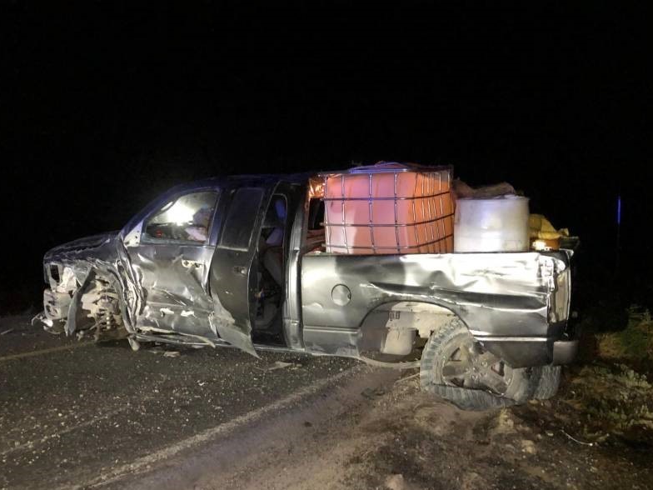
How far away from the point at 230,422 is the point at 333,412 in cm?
82

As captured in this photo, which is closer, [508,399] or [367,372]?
[508,399]

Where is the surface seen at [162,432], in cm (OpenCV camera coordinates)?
(-121, 139, 407)

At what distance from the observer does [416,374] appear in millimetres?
5165

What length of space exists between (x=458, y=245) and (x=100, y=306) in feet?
12.5

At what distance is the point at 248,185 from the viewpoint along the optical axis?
195 inches

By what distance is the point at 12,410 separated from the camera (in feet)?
14.6

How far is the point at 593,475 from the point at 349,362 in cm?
260

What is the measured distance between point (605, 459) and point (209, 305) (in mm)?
3253

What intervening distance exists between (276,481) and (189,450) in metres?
0.74

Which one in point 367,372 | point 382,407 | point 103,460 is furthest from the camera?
point 367,372

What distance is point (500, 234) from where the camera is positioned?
12.7ft

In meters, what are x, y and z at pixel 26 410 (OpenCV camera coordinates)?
(-2.44, 1.34, 4.45)

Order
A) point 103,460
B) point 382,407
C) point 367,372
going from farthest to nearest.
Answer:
point 367,372 > point 382,407 > point 103,460

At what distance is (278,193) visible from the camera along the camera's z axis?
480cm

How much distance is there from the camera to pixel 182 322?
5.14 m

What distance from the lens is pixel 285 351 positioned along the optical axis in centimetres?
477

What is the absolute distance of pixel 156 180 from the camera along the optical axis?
24.5m

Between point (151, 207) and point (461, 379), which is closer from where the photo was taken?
point (461, 379)

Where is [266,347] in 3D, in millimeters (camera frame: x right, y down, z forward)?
(-515, 890, 4790)

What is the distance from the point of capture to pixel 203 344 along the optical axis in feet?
17.2

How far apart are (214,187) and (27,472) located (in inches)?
106

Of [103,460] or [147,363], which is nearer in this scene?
[103,460]
